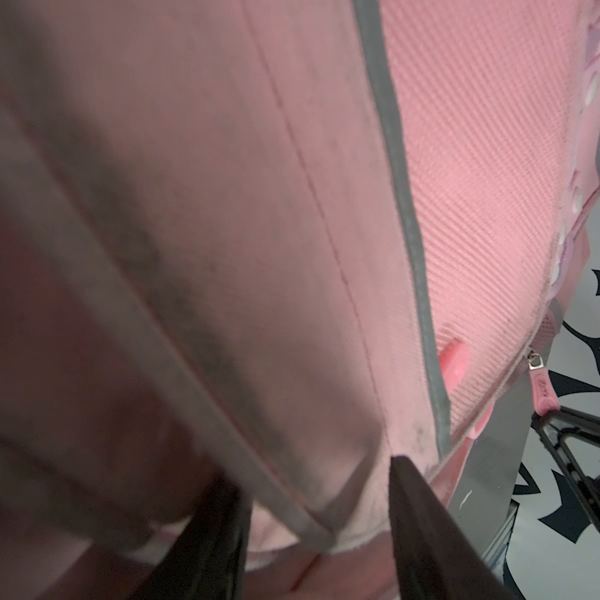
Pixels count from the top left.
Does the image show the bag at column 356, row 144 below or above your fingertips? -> above
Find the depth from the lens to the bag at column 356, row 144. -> 6.0 centimetres
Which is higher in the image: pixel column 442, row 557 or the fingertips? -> the fingertips
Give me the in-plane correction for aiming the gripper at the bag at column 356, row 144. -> 0.8 centimetres right, then 8.2 centimetres up
